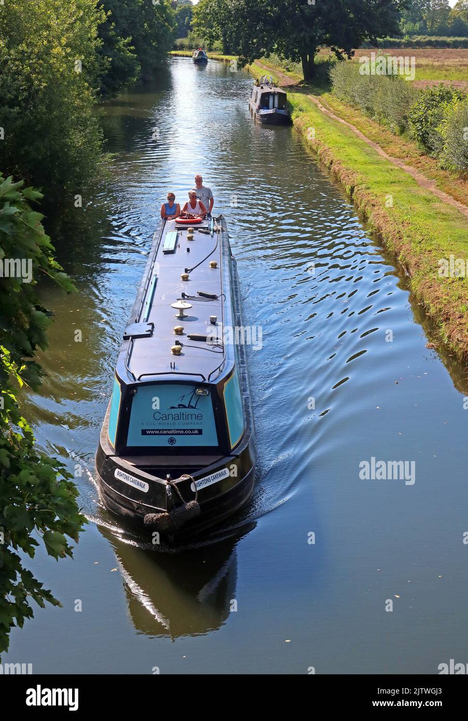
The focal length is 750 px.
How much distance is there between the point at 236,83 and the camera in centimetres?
5775

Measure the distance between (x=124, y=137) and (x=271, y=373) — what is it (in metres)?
23.8

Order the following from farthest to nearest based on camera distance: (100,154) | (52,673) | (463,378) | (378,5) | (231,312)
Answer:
(378,5) → (100,154) → (463,378) → (231,312) → (52,673)

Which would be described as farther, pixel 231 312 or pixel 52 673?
pixel 231 312

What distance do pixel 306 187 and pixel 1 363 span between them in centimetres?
2255

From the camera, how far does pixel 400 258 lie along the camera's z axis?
1880 cm

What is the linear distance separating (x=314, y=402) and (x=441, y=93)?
20280 millimetres

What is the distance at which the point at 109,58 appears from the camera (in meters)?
35.8

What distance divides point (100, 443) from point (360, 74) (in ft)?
112

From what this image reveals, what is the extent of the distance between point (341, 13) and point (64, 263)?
3658 centimetres

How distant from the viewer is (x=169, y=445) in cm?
947

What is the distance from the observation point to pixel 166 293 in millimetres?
11992

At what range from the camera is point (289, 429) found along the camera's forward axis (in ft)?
39.8

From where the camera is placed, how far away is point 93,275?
18328 millimetres

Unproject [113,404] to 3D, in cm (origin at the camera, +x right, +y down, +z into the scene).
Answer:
(-161, 59, 1005)

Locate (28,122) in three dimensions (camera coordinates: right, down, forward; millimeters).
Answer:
(-5323, -6161, 19438)

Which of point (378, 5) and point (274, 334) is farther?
point (378, 5)

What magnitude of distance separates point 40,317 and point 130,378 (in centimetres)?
438

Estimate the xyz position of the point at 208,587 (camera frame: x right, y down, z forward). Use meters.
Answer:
(-0.31, 2.73, 9.04)

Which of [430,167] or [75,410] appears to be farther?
[430,167]

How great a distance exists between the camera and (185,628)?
8477 mm

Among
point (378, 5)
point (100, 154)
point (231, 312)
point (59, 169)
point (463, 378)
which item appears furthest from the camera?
point (378, 5)

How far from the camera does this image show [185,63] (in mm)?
79312
